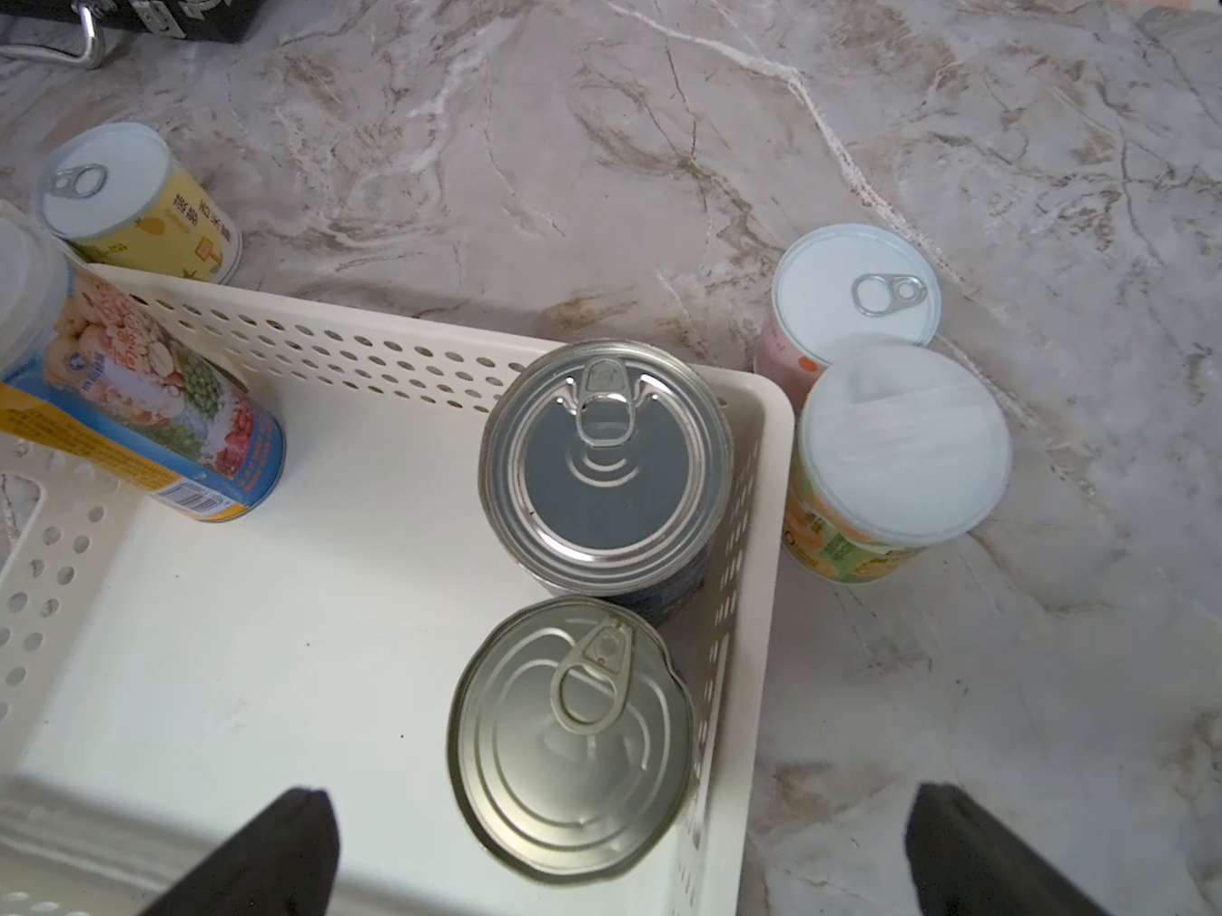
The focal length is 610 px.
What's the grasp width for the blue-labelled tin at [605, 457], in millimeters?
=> 86 mm
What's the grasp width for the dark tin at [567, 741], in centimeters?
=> 7.3 cm
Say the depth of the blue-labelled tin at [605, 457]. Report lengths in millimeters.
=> 208 mm
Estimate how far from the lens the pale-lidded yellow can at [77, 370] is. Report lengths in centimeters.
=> 21.7 cm
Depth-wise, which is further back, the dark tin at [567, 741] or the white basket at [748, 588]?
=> the white basket
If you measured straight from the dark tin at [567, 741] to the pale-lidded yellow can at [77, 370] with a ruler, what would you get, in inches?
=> 8.3 in
